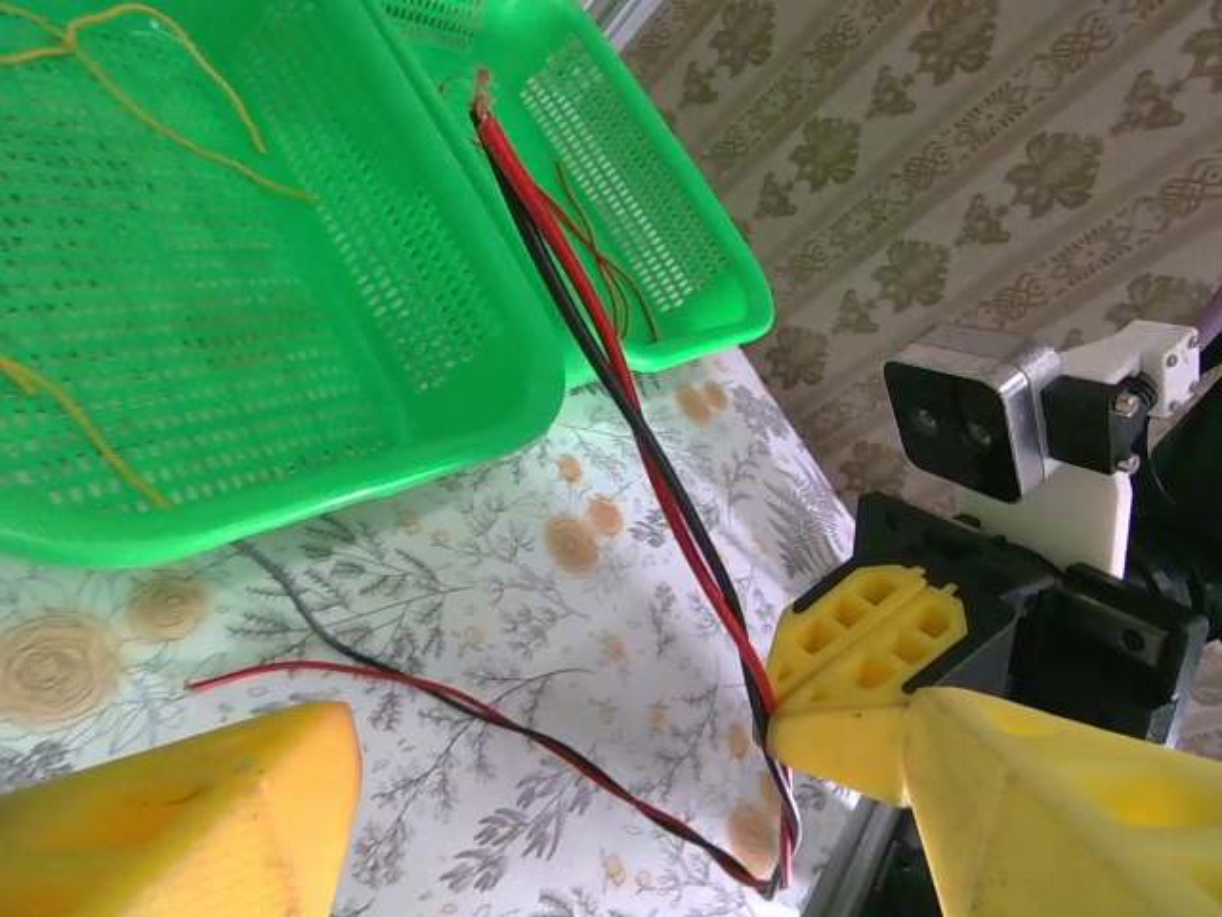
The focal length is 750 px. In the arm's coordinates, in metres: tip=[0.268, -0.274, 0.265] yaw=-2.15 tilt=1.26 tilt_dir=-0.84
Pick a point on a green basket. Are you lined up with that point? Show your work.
Green basket: pixel (289, 344)
Going straight down, the gripper lands: below the image
Gap right in the image ~ -0.037 m
Gap up in the image ~ 0.263 m
Image right, in the arm's axes = (cos(yaw), sin(yaw)) = (cos(-2.15), sin(-2.15)) = (-0.547, -0.837)
Image up, in the arm's axes = (-sin(yaw), cos(yaw)) = (0.837, -0.547)
Move = gap right * image right + gap up * image up = -0.037 * (-0.547, -0.837) + 0.263 * (0.837, -0.547) = (0.240, -0.113) m
New position = tip + move = (0.268, -0.274) + (0.240, -0.113) = (0.508, -0.387) m
Distance to move = sqrt(0.240**2 + (-0.113)**2) = 0.265 m
Lined up (within 0.02 m)? 0.265 >= 0.02, so no
